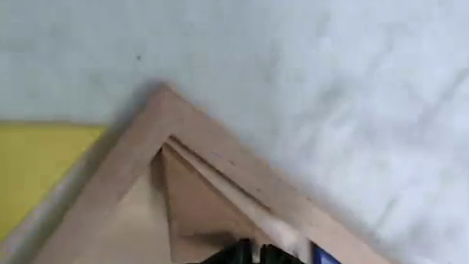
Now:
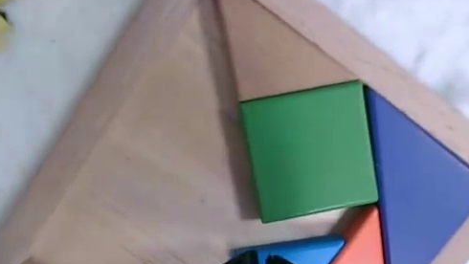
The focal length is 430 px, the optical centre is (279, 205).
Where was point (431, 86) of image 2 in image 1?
[378, 236]
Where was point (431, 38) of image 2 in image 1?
[380, 195]
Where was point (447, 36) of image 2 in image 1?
[396, 194]
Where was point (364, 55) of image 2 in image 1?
[313, 218]
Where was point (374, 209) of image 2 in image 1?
out of view
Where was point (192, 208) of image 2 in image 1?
out of view
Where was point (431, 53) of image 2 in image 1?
[380, 208]
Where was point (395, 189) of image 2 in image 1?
out of view
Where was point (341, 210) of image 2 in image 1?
out of view
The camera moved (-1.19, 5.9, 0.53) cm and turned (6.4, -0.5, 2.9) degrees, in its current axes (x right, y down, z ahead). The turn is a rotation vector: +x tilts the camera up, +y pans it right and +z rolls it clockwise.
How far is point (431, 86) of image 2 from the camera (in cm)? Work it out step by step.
Match in image 1: (378, 236)
Lens distortion: small
Corrected for the turn = (378, 236) rotated by (-6.4, 0.5, -2.9) degrees = (386, 280)
Shift in y = 280 - 86 = 194 px
Pixels from centre = 280 - 205 = 75 px
Depth = (focal length * move down - pixels from centre * move ahead) / shift = (430 * 5.9 - 75 * 0.53) / 194 = (2537 - 39.75) / 194 = 2497.25 / 194 = 12.9 cm
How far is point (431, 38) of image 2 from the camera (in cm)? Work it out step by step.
Match in image 1: (380, 195)
Lens distortion: small
Corrected for the turn = (380, 195) rotated by (-6.4, 0.5, -2.9) degrees = (385, 238)
Shift in y = 238 - 38 = 200 px
Pixels from centre = 238 - 205 = 33 px
Depth = (focal length * move down - pixels from centre * move ahead) / shift = (430 * 5.9 - 33 * 0.53) / 200 = (2537 - 17.49) / 200 = 2519.51 / 200 = 12.6 cm
